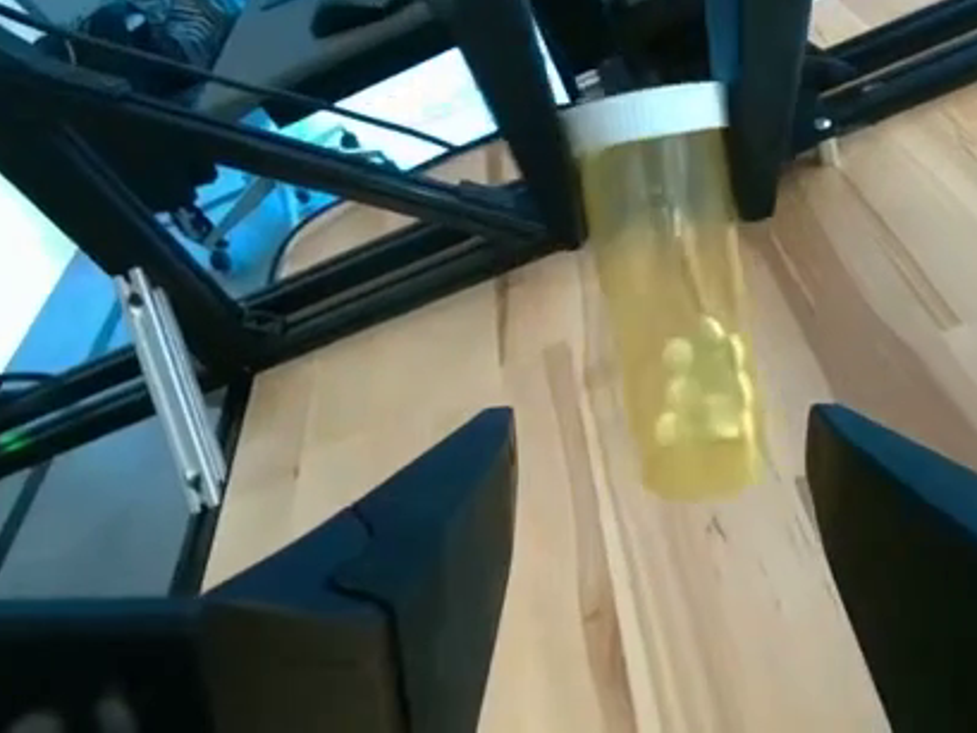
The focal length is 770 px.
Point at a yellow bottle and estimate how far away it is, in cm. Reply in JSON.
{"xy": [646, 134], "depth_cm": 11.8}
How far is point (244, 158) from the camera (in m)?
0.438
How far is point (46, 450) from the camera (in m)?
0.562
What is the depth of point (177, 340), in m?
0.480
